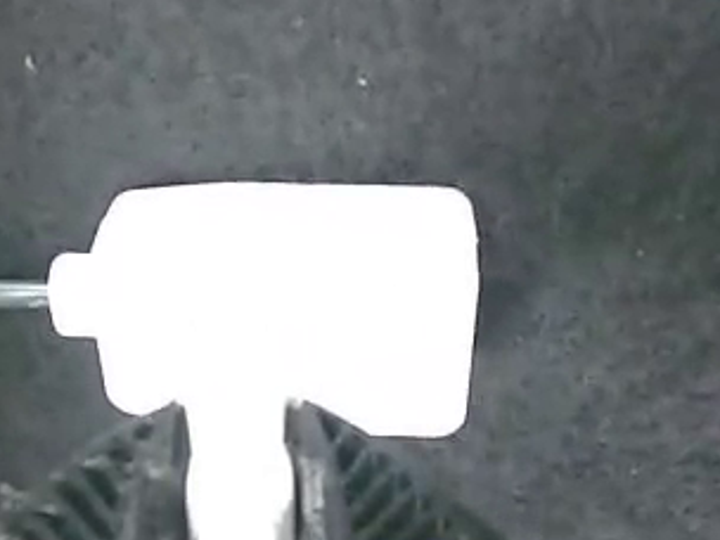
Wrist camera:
Operator: What's the range from the camera to the white outlet socket at pixel column 278, row 306?
A) 4 centimetres
B) 24 centimetres
C) 7 centimetres
D) 13 centimetres
Robot: D
Operator: What's the range from the camera to pixel column 230, row 74?
A) 28 centimetres
B) 6 centimetres
C) 13 centimetres
Robot: C
Operator: What's the range from the camera to pixel column 88, row 420?
A) 16 centimetres
B) 9 centimetres
Robot: A
Operator: What's the range from the camera to pixel column 230, row 330?
A) 27 centimetres
B) 55 centimetres
C) 13 centimetres
Robot: C
Operator: What's the range from the camera to pixel column 377, row 145?
A) 6 centimetres
B) 3 centimetres
C) 30 centimetres
D) 14 centimetres
Robot: D
Operator: What's the range from the camera to pixel column 207, row 131?
A) 14 centimetres
B) 20 centimetres
C) 43 centimetres
D) 29 centimetres
Robot: A
